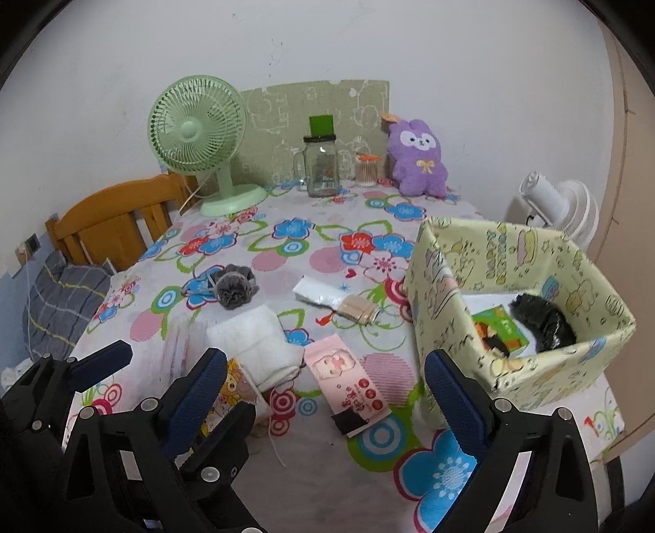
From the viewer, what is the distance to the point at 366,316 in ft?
0.794

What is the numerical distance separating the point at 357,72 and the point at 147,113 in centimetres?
60.4

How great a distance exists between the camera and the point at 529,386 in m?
0.099

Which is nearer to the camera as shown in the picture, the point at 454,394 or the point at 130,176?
the point at 454,394

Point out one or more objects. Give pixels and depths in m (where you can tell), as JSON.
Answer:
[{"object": "yellow-green patterned box", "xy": [520, 294]}, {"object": "green pack", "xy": [497, 333], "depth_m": 0.179}, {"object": "white fan", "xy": [556, 204]}, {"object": "pink tissue pack", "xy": [348, 384], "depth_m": 0.188}]

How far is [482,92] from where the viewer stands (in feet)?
1.484

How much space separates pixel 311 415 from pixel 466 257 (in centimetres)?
20.2

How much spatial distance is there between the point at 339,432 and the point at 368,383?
4.6cm

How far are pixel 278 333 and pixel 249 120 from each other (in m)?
0.593

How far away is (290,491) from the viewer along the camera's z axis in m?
0.129

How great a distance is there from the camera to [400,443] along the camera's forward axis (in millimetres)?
153

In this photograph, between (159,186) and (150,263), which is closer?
(150,263)

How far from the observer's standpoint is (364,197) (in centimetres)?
52.5

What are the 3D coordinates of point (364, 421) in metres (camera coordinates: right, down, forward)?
(0.029, 0.105, 0.166)

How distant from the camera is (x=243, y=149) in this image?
0.594 meters

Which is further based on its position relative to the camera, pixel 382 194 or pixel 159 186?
pixel 159 186

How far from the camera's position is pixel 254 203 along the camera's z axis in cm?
54.3

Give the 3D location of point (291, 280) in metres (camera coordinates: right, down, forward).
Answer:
(-0.042, -0.001, 0.315)
